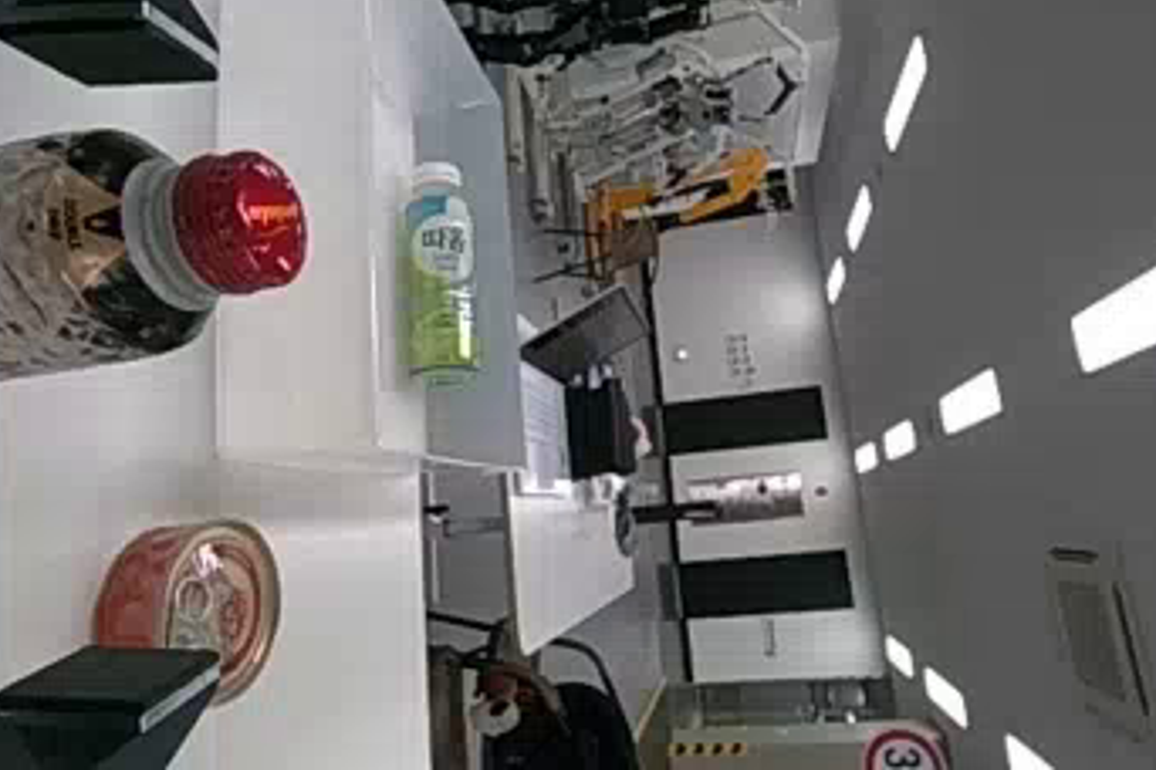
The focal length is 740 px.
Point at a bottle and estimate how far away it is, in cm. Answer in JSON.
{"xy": [437, 271], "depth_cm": 58.4}
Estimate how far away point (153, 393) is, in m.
0.331
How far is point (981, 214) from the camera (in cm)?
430.3
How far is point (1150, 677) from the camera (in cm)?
315.6
